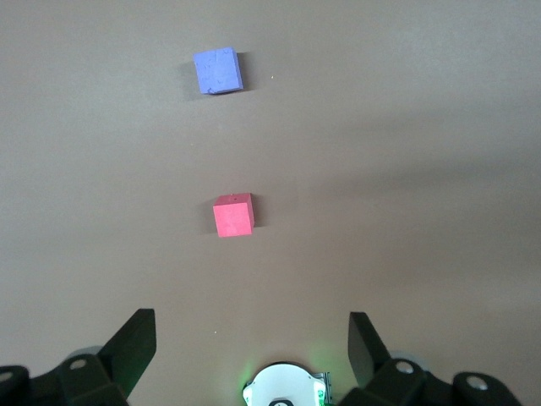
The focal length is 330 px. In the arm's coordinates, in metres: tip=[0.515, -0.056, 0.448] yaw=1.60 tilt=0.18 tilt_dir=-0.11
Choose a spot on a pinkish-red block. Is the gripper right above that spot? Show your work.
Pinkish-red block: at (233, 211)
Spot straight below the gripper: (273, 174)
Offset right in the image: about -0.068 m
Offset up in the image: about -0.055 m
Image right, in the arm's axes = (cos(yaw), sin(yaw)) = (cos(1.60), sin(1.60)) = (-0.029, 1.000)
Image up, in the arm's axes = (-sin(yaw), cos(yaw)) = (-1.000, -0.029)
Move = offset right * image right + offset up * image up = -0.068 * (-0.029, 1.000) + (-0.055) * (-1.000, -0.029) = (0.057, -0.066) m
Target = tip + move = (0.515, -0.056) + (0.057, -0.066) = (0.572, -0.122) m
Distance to move = sqrt(0.057^2 + (-0.066)^2) = 0.087 m
Lined up (within 0.02 m)? 0.087 >= 0.02, so no
